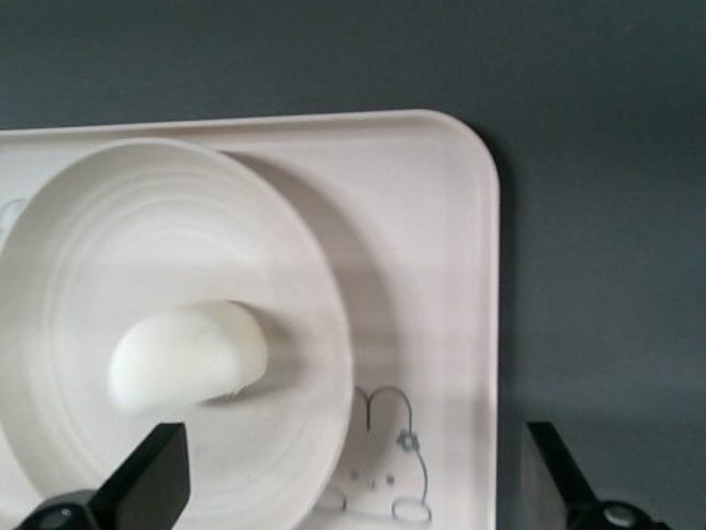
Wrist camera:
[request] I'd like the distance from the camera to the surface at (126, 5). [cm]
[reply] About 29.1 cm.
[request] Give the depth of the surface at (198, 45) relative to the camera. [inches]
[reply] About 11.0 in.
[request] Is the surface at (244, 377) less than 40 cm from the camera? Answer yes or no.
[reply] Yes.
